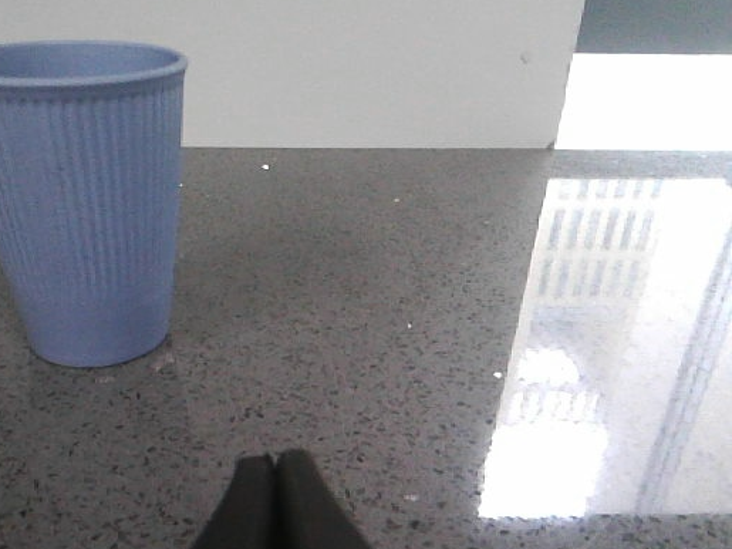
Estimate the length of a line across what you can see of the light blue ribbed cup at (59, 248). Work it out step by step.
Physical span ≈ 12.0 cm
Edge pixels: (59, 41), (59, 363)
Span in the image = 363 - 41 = 322 px
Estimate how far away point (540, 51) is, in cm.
51.1
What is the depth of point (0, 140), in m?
0.21
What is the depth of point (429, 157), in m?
0.52
